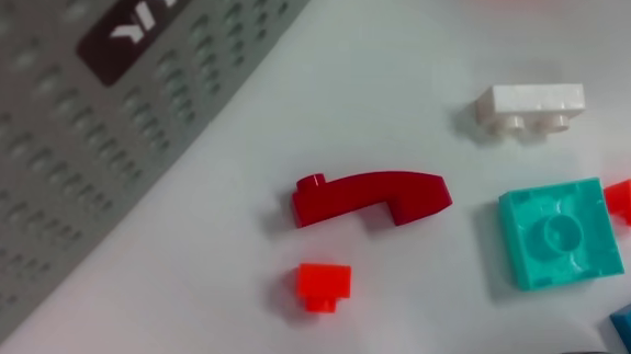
the small green block at 556,226 width estimate: 3.3cm.
distance from camera to the small green block at 556,226: 21.4cm.
